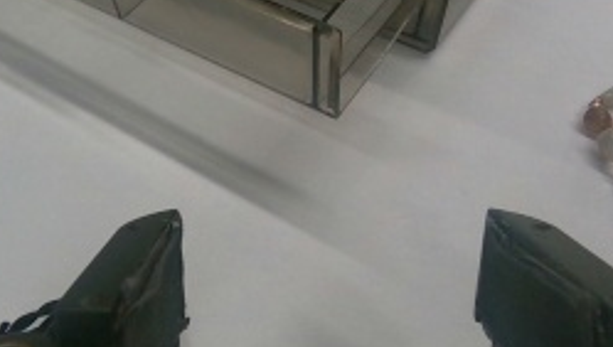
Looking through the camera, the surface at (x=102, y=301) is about 6.6 centimetres away.
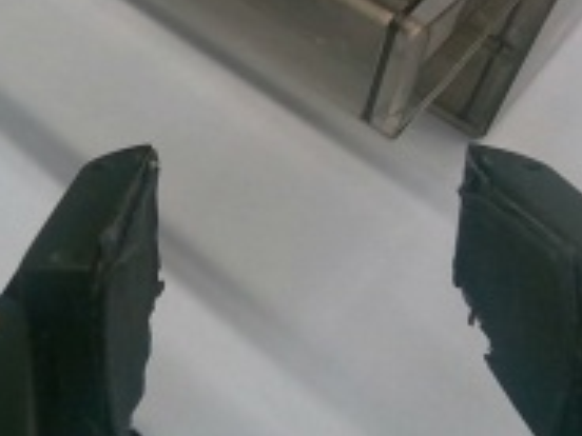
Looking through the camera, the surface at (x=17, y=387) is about 6.0 centimetres away.
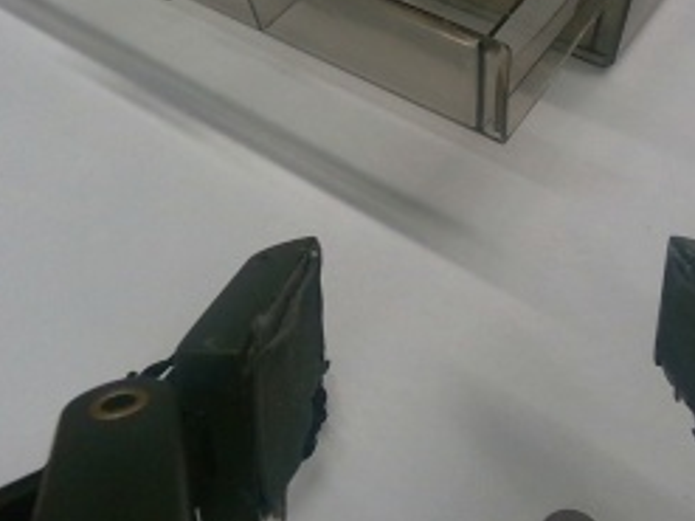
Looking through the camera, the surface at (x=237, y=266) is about 17.3 centimetres away.
